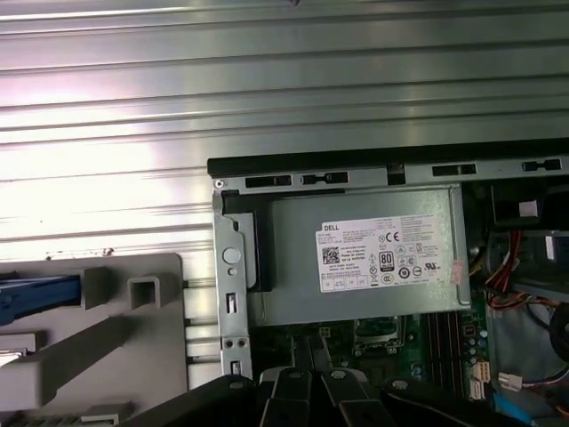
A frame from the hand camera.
Planning a pinch grasp on the white rectangular label at (376, 253): how wide is it in cm? No need to be exact.
=> About 4 centimetres
I'm wondering how far the white rectangular label at (376, 253) is from the grey holder block at (34, 377). [cm] No need to be exact.
=> About 23 centimetres
Sanity check: how long is the white rectangular label at (376, 253) really in cm? No need to be exact.
=> About 8 centimetres
